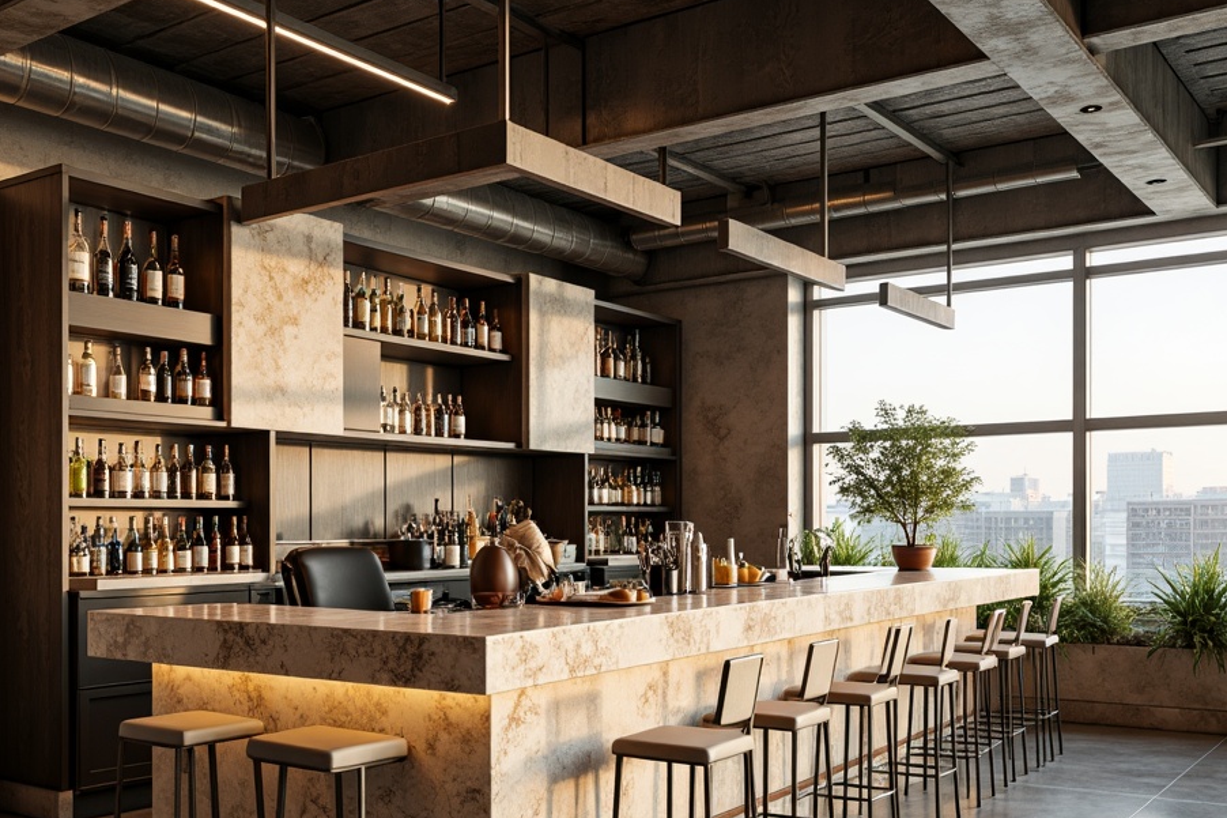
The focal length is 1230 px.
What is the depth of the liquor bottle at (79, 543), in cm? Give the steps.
Endpoints: (74, 518), (74, 576)
Physical span ≈ 28.0 cm
Apparent span = 576 − 518 = 58 px
Depth = focal length × physical span ÷ apparent span = 1230 × 28.0 ÷ 58 = 593.8 cm
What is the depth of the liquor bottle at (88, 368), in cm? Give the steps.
Endpoints: (87, 340), (87, 396)
Physical span ≈ 26.8 cm
Apparent span = 396 − 340 = 56 px
Depth = focal length × physical span ÷ apparent span = 1230 × 26.8 ÷ 56 = 588.6 cm
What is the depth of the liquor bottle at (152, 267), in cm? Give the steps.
Endpoints: (152, 229), (152, 303)
Physical span ≈ 38.2 cm
Apparent span = 303 − 229 = 74 px
Depth = focal length × physical span ÷ apparent span = 1230 × 38.2 ÷ 74 = 634.9 cm
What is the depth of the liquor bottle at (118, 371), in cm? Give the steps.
Endpoints: (117, 343), (117, 399)
Physical span ≈ 27.5 cm
Apparent span = 399 − 343 = 56 px
Depth = focal length × physical span ÷ apparent span = 1230 × 27.5 ÷ 56 = 604.0 cm
